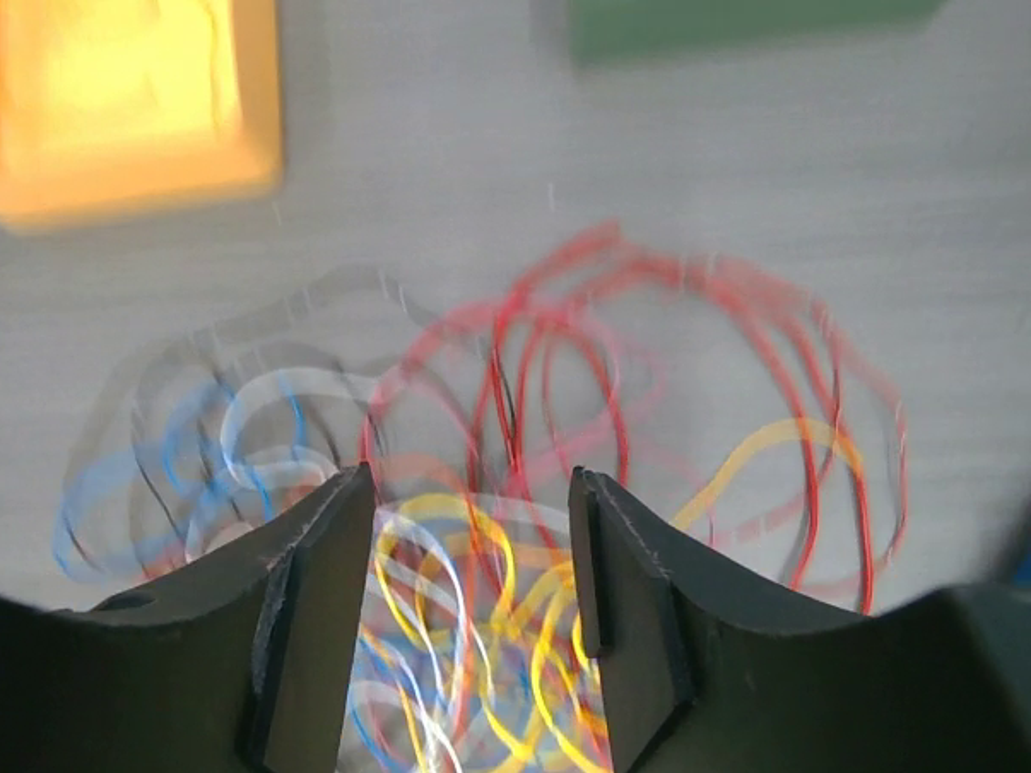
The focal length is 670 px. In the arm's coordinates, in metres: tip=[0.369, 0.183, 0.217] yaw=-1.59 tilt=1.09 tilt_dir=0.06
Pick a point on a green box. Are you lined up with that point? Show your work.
Green box: at (607, 29)
Spot straight below the gripper: (539, 524)
Gap right in the image ≈ 0.042 m
Gap up in the image ≈ 0.246 m
Image right, in the arm's axes = (cos(yaw), sin(yaw)) = (cos(-1.59), sin(-1.59)) = (-0.019, -1.000)
Image up, in the arm's axes = (-sin(yaw), cos(yaw)) = (1.000, -0.019)
Move = gap right × image right + gap up × image up = 0.042 × (-0.019, -1.000) + 0.246 × (1.000, -0.019) = (0.245, -0.047) m
New position = tip + move = (0.369, 0.183) + (0.245, -0.047) = (0.614, 0.136) m
Length of the move = √(0.245² + (-0.047)²) = 0.249 m
Lined up (within 0.02 m)? 0.249 ≥ 0.02, so no
